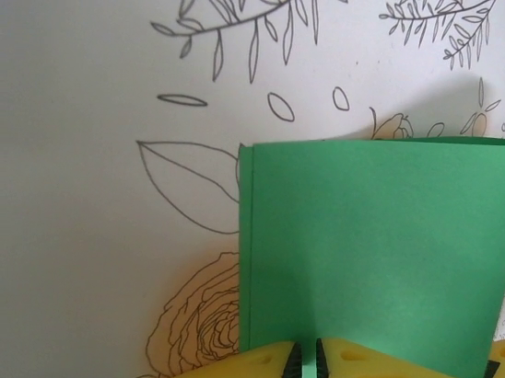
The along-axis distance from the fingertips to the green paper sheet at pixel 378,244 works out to 0.8 cm.
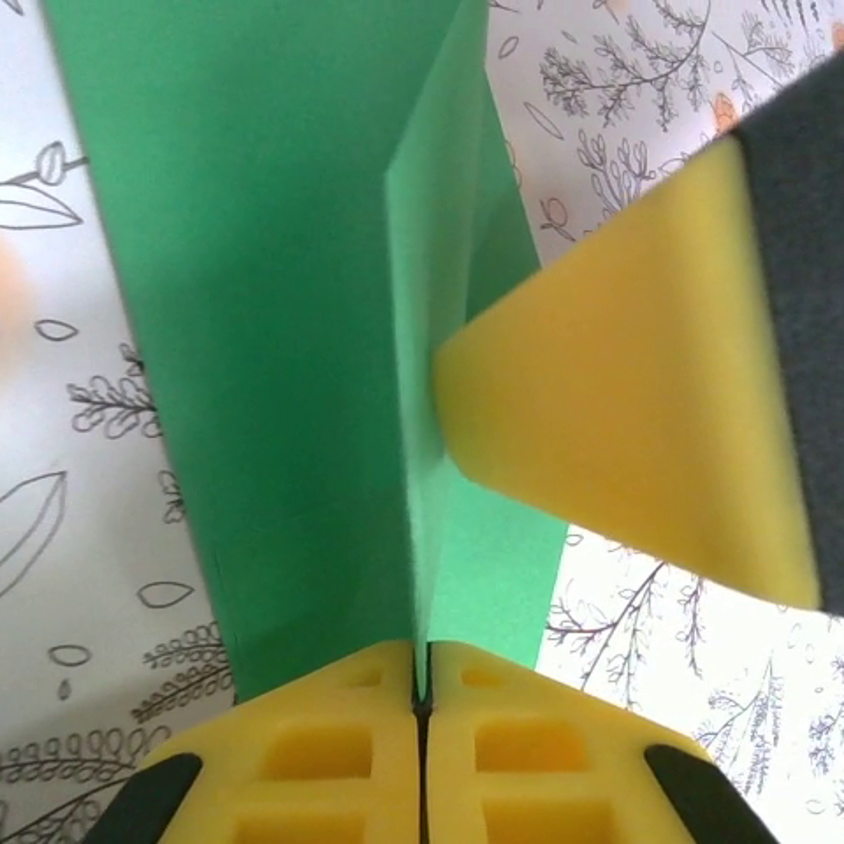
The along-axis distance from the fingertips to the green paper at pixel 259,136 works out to 4.3 cm.
